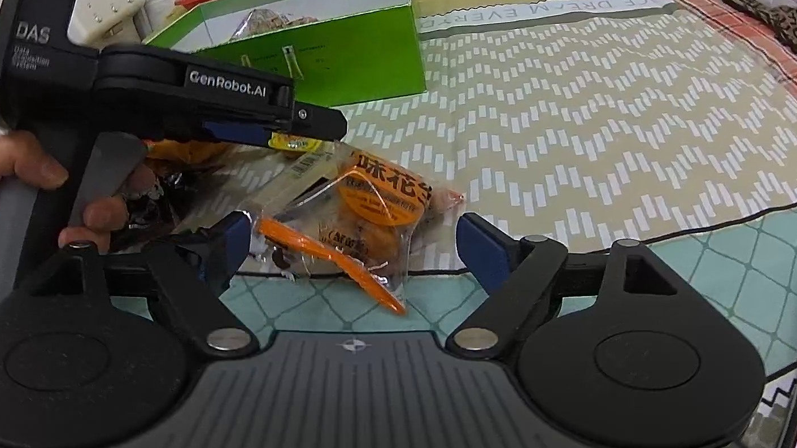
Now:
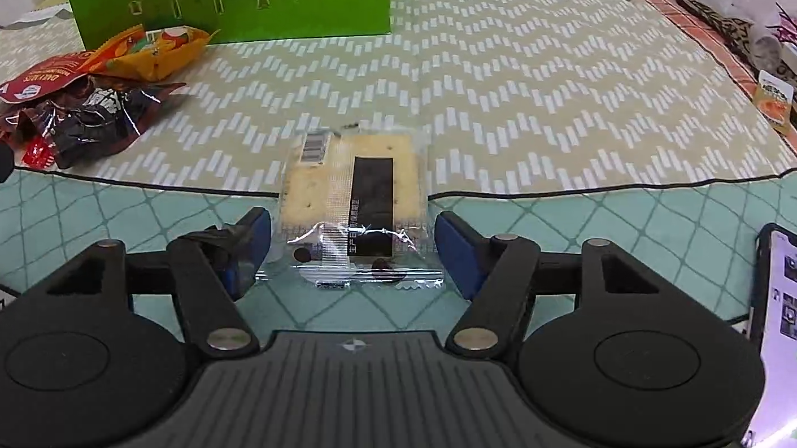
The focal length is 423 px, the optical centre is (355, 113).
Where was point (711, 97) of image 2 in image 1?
[762, 111]
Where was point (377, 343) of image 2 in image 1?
on the gripper
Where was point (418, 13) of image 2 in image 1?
[455, 64]
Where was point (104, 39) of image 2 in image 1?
hidden
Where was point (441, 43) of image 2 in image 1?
[478, 96]
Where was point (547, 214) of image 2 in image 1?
hidden
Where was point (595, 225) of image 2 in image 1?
hidden
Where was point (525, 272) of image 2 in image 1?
on the gripper
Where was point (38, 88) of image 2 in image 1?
hidden
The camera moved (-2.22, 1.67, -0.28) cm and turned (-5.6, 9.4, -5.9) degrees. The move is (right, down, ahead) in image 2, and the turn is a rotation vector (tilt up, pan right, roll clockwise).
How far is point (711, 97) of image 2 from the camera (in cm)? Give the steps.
In image 1: (762, 111)
Lens distortion: too large to triangulate
Depth by eye ≈ 22.6 cm
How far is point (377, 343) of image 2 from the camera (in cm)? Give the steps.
In image 1: it moves with the camera, so can't triangulate
Depth by eye ≈ 5.7 cm
